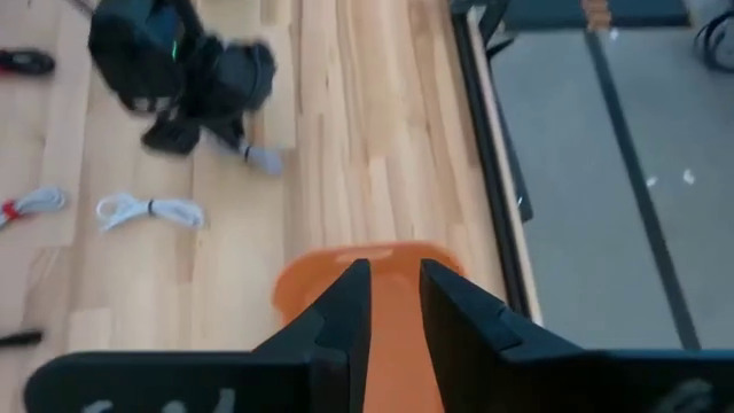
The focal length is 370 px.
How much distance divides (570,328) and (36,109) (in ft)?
5.24

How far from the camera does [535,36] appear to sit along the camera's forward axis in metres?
1.72

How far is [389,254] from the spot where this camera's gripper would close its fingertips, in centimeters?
27.0

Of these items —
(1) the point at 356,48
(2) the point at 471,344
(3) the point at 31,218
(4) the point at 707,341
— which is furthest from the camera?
(4) the point at 707,341

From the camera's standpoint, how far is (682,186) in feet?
5.20

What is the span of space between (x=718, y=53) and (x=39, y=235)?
102.23 inches

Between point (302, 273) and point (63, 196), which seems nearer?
point (302, 273)

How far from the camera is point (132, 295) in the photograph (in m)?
0.44

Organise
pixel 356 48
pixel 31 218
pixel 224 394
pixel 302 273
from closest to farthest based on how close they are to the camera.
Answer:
pixel 224 394, pixel 302 273, pixel 31 218, pixel 356 48

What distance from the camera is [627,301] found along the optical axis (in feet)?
4.67

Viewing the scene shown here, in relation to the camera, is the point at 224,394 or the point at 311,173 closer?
the point at 224,394

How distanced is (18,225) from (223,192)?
24.1 cm

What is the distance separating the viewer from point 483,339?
0.213 ft

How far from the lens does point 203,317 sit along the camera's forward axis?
1.444ft

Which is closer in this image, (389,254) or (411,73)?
(389,254)

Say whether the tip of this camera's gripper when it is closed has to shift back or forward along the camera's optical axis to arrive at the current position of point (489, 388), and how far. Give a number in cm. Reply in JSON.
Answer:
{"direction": "back", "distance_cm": 4.5}

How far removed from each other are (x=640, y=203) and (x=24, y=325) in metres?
1.92

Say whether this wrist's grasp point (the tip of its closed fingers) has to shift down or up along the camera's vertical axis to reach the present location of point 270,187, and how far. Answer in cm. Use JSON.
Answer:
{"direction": "up", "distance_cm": 4.7}

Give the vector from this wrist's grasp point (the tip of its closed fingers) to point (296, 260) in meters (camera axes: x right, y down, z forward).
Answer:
(-0.073, 0.030, 0.241)

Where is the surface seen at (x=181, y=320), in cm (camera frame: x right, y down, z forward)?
(-21.3, 13.1, 43.7)

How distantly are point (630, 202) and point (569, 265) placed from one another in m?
0.41

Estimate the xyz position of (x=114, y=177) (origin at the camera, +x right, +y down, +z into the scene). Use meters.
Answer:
(-0.319, -0.041, 0.475)

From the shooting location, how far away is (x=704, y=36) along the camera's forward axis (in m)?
1.78

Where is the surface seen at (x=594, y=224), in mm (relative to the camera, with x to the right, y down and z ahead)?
(936, 62, 1496)

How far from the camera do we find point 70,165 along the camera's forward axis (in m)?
0.47

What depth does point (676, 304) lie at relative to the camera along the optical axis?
1.44 m

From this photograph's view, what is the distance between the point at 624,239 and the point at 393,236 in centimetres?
143.1
